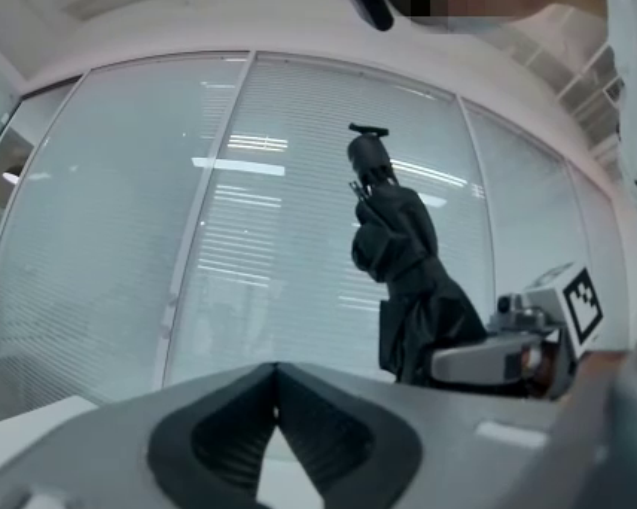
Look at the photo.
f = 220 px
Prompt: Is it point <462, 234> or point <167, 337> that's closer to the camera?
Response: Point <167, 337>

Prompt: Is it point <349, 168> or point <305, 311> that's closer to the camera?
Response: Point <305, 311>

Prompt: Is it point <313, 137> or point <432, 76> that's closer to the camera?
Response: Point <313, 137>

